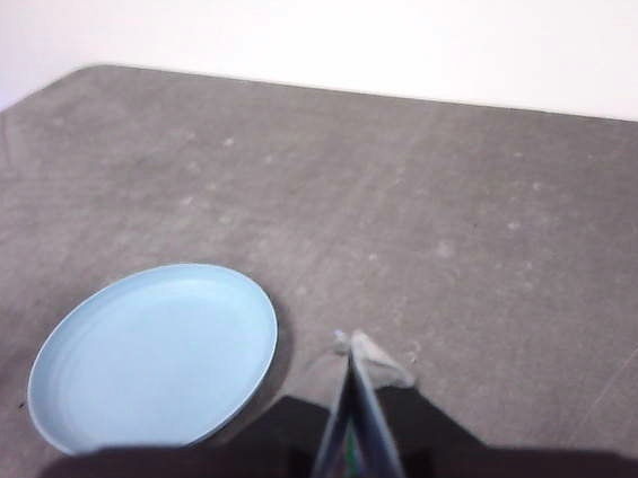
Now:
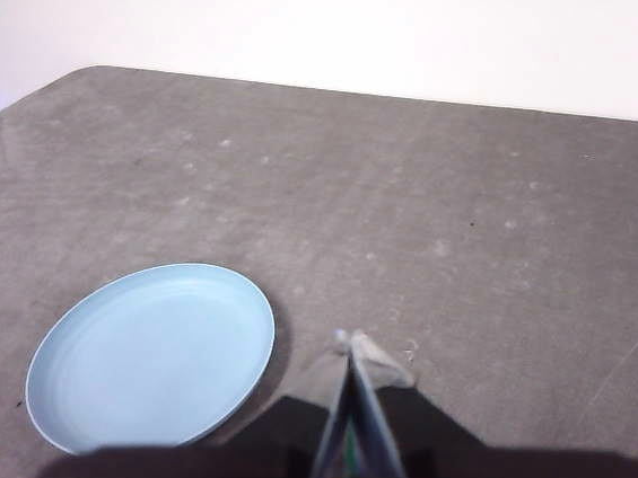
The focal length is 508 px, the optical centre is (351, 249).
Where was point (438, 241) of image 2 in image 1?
[441, 242]
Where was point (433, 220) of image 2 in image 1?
[435, 221]
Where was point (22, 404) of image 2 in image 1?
[24, 405]
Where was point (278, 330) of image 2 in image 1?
[280, 332]
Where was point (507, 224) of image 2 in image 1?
[510, 226]
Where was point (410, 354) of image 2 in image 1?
[412, 356]
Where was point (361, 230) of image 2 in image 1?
[364, 231]
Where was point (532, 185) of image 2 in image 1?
[535, 186]
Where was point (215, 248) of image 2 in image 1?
[217, 248]
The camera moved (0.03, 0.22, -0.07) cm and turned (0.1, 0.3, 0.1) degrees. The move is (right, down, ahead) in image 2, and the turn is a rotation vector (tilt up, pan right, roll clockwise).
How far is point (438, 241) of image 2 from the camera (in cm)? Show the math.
Same point in image 1: (441, 242)
Lens distortion: small
Corrected for the turn = (441, 242) rotated by (-0.1, -0.3, -0.1) degrees = (438, 243)
Shift in y = 243 - 241 = 2 px, too small to triangulate
Depth by eye ≈ 54.5 cm
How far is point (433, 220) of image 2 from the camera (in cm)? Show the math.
Same point in image 1: (435, 221)
Lens distortion: small
Corrected for the turn = (435, 221) rotated by (-0.1, -0.3, -0.1) degrees = (432, 222)
Shift in y = 222 - 220 = 2 px, too small to triangulate
Depth by eye ≈ 57.2 cm
